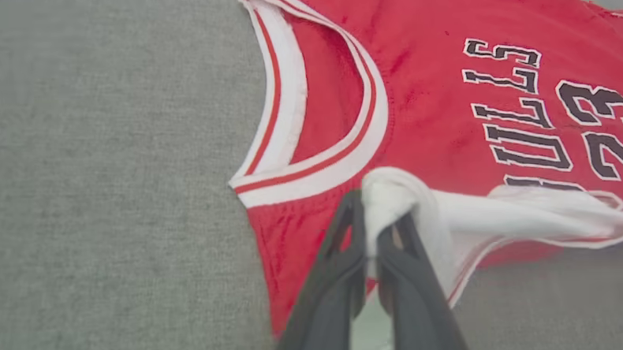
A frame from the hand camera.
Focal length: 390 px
Prompt: Point x=266, y=219 is how far from the camera? A rough figure will do. Say it as you would aloud.
Response: Nineteen centimetres.

Prompt: depth check: point x=463, y=15 beyond point x=527, y=107?
Response: Yep.

Prompt: Which one is farther, camera-wise: point x=110, y=276 or point x=621, y=267?
Response: Point x=621, y=267.

Prompt: How far back from the lens is point x=374, y=101? A rough figure will do. Say it as you would aloud.
Response: Twenty-three centimetres.

Prompt: So how far away from us is point x=109, y=65 in this picture? A rough figure will do. Say it as you would aloud.
Response: Twenty-three centimetres.

Prompt: how far is it point x=374, y=101 to point x=621, y=267
A rough figure will do. Say it as you would aloud.
Response: Nineteen centimetres.

